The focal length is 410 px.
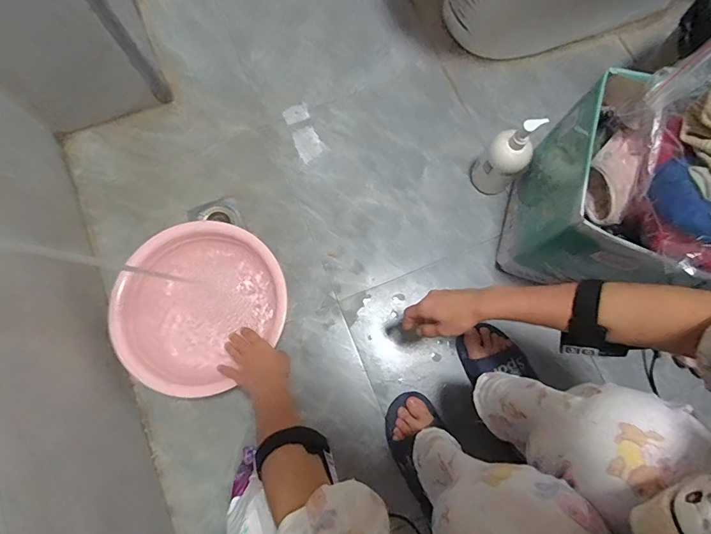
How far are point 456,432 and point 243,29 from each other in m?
0.90

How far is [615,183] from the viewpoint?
1.816ft

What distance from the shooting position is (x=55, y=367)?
560 mm

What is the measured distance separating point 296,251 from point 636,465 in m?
0.62

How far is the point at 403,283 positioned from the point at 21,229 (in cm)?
60.0

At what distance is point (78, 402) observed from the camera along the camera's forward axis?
58.1cm

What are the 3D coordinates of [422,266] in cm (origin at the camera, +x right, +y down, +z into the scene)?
(12.8, -0.2, 78.9)

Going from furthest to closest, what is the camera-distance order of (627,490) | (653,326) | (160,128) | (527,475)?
(160,128) → (653,326) → (527,475) → (627,490)

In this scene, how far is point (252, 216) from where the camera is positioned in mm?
806

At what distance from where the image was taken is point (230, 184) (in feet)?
2.70

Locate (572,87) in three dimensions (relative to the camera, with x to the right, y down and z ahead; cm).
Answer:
(45.8, -37.9, 87.4)

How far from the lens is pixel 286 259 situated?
0.79 meters

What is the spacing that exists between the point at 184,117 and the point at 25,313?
482 millimetres

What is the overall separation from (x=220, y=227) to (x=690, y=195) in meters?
0.65

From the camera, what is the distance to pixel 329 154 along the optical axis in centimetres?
84.2

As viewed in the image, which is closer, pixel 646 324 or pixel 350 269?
pixel 646 324

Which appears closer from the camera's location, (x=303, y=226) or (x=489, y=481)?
(x=489, y=481)

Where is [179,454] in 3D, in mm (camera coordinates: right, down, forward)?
(-305, 324, 717)

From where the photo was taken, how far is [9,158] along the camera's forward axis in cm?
62.0

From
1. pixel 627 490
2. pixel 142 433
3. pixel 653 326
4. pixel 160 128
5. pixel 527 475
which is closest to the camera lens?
pixel 627 490

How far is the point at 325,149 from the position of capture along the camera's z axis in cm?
84.4

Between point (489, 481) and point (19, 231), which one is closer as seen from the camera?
point (489, 481)

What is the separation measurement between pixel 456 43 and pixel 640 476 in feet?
2.85
